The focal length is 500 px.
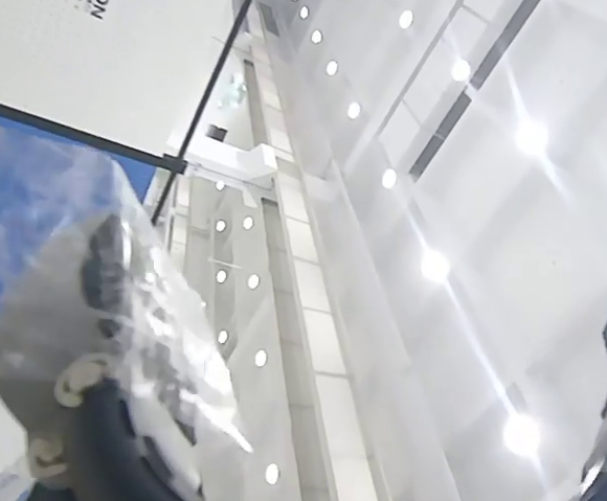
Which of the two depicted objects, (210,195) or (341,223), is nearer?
(341,223)

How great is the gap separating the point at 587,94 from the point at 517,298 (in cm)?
212.8

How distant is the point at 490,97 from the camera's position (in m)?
5.492

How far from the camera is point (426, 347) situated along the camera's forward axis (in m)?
5.624

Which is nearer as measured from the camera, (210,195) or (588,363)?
(588,363)

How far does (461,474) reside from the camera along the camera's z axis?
16.034ft

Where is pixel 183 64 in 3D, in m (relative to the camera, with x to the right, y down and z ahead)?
(-0.538, -0.843, 2.314)

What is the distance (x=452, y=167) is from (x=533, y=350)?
237.1 centimetres

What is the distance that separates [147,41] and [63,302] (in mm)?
2414

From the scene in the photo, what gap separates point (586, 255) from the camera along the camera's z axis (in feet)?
13.849

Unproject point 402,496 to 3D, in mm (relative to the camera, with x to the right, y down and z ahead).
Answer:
(1061, 2661, 5380)

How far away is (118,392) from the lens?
8.6 cm

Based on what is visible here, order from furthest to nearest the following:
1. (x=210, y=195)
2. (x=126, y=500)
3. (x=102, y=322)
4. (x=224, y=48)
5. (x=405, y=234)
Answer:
(x=210, y=195) → (x=405, y=234) → (x=224, y=48) → (x=102, y=322) → (x=126, y=500)

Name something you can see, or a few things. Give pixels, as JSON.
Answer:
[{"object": "film", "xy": [151, 311]}]

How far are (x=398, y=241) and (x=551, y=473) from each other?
3129mm

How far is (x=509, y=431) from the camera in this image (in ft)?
14.787

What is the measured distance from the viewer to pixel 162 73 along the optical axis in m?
2.332

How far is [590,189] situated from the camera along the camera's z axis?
427.8 cm
